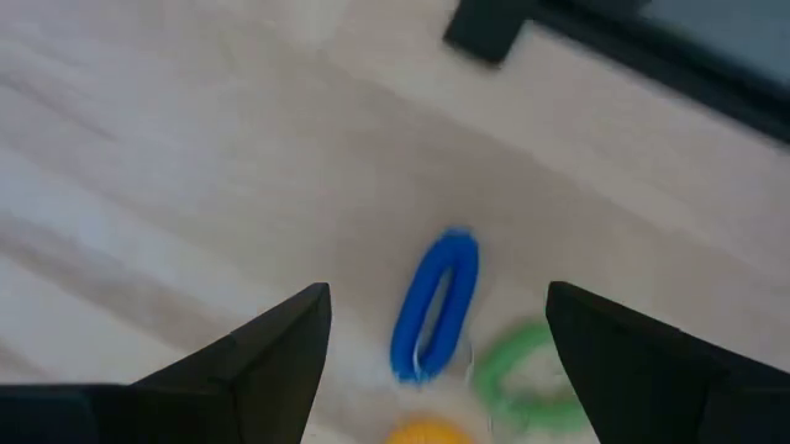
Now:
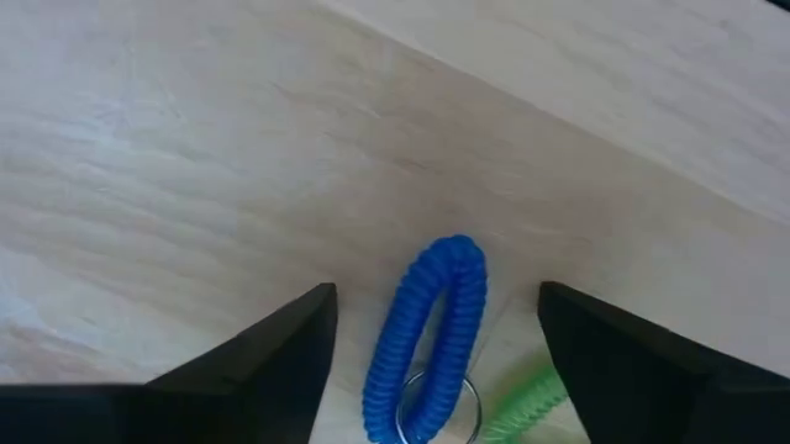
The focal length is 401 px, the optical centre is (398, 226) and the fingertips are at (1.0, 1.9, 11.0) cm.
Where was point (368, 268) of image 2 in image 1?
[392, 250]
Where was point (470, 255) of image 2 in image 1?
[468, 246]
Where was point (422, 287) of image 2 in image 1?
[434, 268]
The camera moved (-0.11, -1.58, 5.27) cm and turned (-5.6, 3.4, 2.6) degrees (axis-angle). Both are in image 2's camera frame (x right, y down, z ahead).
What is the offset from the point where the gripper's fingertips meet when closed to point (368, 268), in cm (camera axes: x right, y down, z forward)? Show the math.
In image 1: (392, 250)
Lens distortion: small
Corrected for the turn = (392, 250) rotated by (5.6, -3.4, -2.6) degrees = (368, 212)
Shift in y = 212 − 268 = -56 px
Pixels from centre = 212 − 226 = -14 px
Depth = (focal length × move down − pixels from centre × move ahead) / shift = (401 × (-1.58) − (-14) × 5.27) / (-56) = (-633.58 − (-73.78)) / (-56) = -559.8 / (-56) = 10.0 cm
Right of the camera = (x − centre x) × depth / focal length = (368 − 398) × 10.0 / 401 = -0.7 cm
Down from the camera = (y − centre y) × depth / focal length = (268 − 226) × 10.0 / 401 = 1.0 cm
Offset = (right, down, depth) − fingertips = (-0.7, 1.0, 10.0) − (1.0, 1.9, 11.0) = (-1.7, -0.9, -1.0) cm
Would closing now pinch that exact spot? maybe
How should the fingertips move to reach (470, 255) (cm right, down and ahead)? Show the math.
In image 1: (468, 246)
Lens distortion: small
Corrected for the turn = (468, 246) rotated by (5.6, -3.4, -2.6) degrees = (444, 204)
Shift in y = 204 − 255 = -51 px
Pixels from centre = 204 − 226 = -22 px
Depth = (focal length × move down − pixels from centre × move ahead) / shift = (401 × (-1.58) − (-22) × 5.27) / (-51) = (-633.58 − (-115.94)) / (-51) = -517.64 / (-51) = 10.1 cm
Right of the camera = (x − centre x) × depth / focal length = (470 − 398) × 10.1 / 401 = 1.8 cm
Down from the camera = (y − centre y) × depth / focal length = (255 − 226) × 10.1 / 401 = 0.7 cm
Offset = (right, down, depth) − fingertips = (1.8, 0.7, 10.1) − (1.0, 1.9, 11.0) = (0.8, -1.2, -0.9) cm
Would closing now pinch that exact spot? maybe
